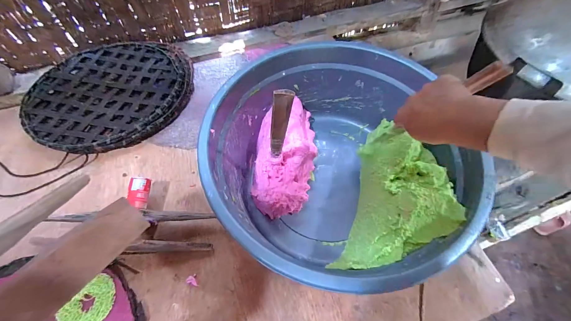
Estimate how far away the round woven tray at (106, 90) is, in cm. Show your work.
Edge pixels: (19, 118), (192, 78)
Physical size: about 44.4 cm
Size in pixels = sqrt((192 - 19)^2 + (118 - 78)^2) = 178 px
Focal length: about 250 px
Distance = focal length * physical size / size in pixels = 250 * 44.4 / 178 = 62.4 cm
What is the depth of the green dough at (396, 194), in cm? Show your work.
Edge pixels: (384, 119), (384, 265)
Physical size: about 24.5 cm
Size in pixels = 265 - 119 = 146 px
Distance = focal length * physical size / size in pixels = 250 * 24.5 / 146 = 42.0 cm
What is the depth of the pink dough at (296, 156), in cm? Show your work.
Edge pixels: (294, 97), (279, 217)
Physical size: about 24.0 cm
Size in pixels = sqrt((294 - 279)^2 + (217 - 97)^2) = 121 px
Distance = focal length * physical size / size in pixels = 250 * 24.0 / 121 = 49.6 cm
